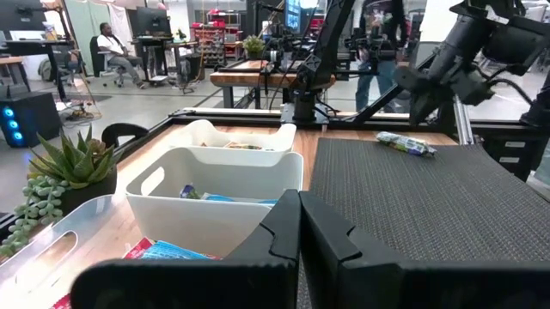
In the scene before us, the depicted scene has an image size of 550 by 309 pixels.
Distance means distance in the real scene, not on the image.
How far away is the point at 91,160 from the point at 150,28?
463.2cm

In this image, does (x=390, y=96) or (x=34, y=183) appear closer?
(x=34, y=183)

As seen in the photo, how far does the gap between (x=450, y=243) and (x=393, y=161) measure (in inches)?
9.39

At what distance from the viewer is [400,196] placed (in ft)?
1.428

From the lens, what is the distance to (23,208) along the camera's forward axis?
340 millimetres

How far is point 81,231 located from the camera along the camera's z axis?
34.3cm

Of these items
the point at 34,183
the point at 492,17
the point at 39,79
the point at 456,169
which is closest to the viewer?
the point at 34,183

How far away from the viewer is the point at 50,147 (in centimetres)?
35.4

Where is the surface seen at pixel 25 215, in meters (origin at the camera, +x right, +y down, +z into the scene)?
(-0.311, 0.073, 0.339)

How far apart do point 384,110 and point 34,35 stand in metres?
4.129

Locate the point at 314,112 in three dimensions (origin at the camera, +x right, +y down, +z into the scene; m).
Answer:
(0.102, -0.120, 0.758)

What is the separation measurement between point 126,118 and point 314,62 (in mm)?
2952

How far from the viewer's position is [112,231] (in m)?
0.360

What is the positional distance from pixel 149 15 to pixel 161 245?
483.6 cm

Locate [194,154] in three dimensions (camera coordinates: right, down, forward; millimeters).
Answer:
(-123, -4, 415)

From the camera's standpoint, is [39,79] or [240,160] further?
[39,79]

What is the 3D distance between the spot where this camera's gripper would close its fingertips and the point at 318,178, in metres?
0.388

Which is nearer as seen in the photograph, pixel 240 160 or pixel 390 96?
pixel 240 160

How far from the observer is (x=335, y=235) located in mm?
70

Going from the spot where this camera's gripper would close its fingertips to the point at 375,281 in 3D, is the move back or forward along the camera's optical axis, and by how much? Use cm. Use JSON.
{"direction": "back", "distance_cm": 6.4}

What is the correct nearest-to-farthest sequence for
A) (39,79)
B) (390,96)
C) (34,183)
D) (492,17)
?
(34,183) < (492,17) < (390,96) < (39,79)

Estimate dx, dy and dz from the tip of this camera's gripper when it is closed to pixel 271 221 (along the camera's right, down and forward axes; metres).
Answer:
(-0.012, -0.001, -0.033)

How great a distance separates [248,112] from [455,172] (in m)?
0.568

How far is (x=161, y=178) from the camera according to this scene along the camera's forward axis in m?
0.389

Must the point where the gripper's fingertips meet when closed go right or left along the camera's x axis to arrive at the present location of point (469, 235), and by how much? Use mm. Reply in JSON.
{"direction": "right", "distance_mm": 235}

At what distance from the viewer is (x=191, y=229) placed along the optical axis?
0.295m

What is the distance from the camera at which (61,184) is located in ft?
1.141
